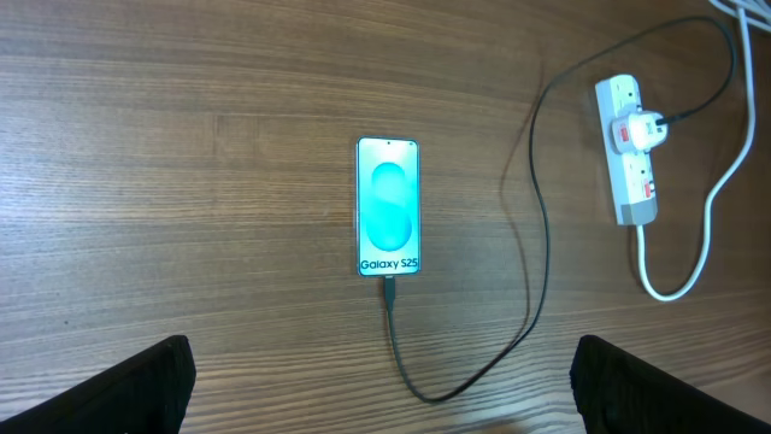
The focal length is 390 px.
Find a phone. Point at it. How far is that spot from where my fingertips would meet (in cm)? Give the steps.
Where the fingertips would meet: at (382, 356), depth ≈ 9.5 cm
Phone: at (387, 156), depth ≈ 41.9 cm
Ahead = object depth - fingertip depth = 41.9 - 9.5 = 32.4 cm
Right of the fingertips ≈ 0.2 cm
Down from the fingertips ≈ -10.0 cm
Straight-line distance = √(ahead² + right² + down²) = √(32.4² + 0.2² + (-10.0)²) = 33.9 cm
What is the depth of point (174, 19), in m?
0.357
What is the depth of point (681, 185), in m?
0.603
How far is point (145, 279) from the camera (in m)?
0.342
